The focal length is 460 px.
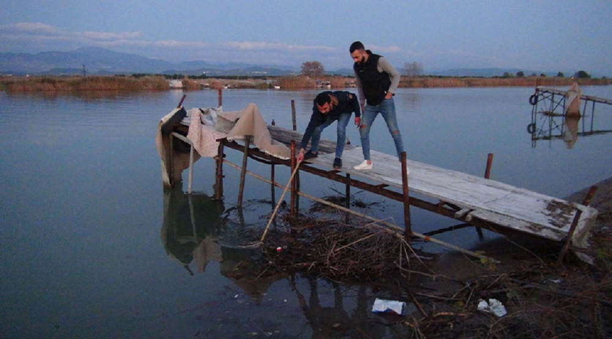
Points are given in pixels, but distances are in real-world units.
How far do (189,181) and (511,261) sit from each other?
669cm

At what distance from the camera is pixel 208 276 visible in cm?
635

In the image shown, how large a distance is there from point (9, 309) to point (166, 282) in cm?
178

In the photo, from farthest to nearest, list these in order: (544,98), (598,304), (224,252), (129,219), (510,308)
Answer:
1. (544,98)
2. (129,219)
3. (224,252)
4. (510,308)
5. (598,304)

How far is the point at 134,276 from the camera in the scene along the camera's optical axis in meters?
6.35

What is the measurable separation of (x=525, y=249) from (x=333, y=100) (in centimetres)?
319

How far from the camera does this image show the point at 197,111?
9500mm

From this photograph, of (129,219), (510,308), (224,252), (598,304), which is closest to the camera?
(598,304)

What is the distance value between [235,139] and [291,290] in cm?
366

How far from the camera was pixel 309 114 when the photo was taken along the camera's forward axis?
2225 cm

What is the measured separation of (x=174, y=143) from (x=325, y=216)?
429cm

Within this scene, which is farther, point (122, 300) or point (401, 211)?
point (401, 211)

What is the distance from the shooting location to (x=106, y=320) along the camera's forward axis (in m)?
5.20

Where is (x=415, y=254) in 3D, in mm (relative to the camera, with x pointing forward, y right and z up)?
(6078, 1442, -1116)

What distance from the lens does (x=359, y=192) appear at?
9.93 metres

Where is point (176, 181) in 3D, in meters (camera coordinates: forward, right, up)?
(10.98, -3.07, -0.29)

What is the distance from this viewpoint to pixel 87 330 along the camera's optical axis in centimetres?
502

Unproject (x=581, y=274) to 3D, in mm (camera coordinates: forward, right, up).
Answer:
(5211, 3095, -1178)

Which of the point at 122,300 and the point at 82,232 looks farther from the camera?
the point at 82,232

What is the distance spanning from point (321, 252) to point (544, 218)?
280cm

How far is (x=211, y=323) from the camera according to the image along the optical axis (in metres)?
4.98

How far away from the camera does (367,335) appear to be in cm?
470

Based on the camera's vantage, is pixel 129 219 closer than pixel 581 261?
No
